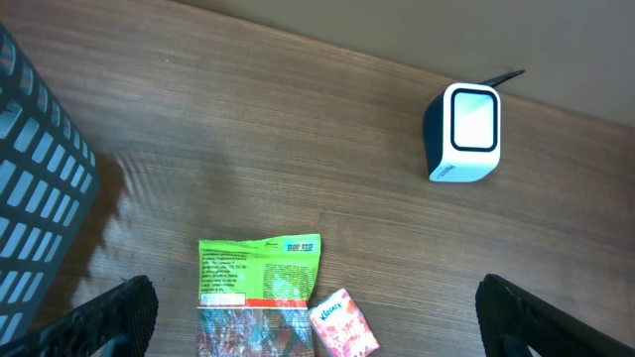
Question: Lateral shift needed to align the end effector with the white barcode scanner?
1) left 19.4 centimetres
2) right 19.4 centimetres
Answer: 2) right 19.4 centimetres

Question: Which way and how far, on each of its three axes, should the hand travel to reach the red-and-white tissue packet?
1) right 2.5 centimetres; up 22.5 centimetres; forward 17.9 centimetres
2) left 2.5 centimetres; down 22.5 centimetres; forward 17.9 centimetres
3) right 2.5 centimetres; down 22.5 centimetres; forward 17.9 centimetres
4) left 2.5 centimetres; up 22.5 centimetres; forward 17.9 centimetres
Answer: 3) right 2.5 centimetres; down 22.5 centimetres; forward 17.9 centimetres

Question: For the green snack bag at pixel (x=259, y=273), what's the left/right correction for the gripper?
1) right 6.4 centimetres
2) left 6.4 centimetres
Answer: 2) left 6.4 centimetres

Question: Is the white barcode scanner beyond where the jaws end up after a 20 centimetres advance along their pointing direction?
1) Yes
2) No
Answer: 1) Yes

Question: Let me know the depth of the green snack bag.
1) 16.6 centimetres
2) 36.3 centimetres
3) 79.1 centimetres
Answer: 2) 36.3 centimetres

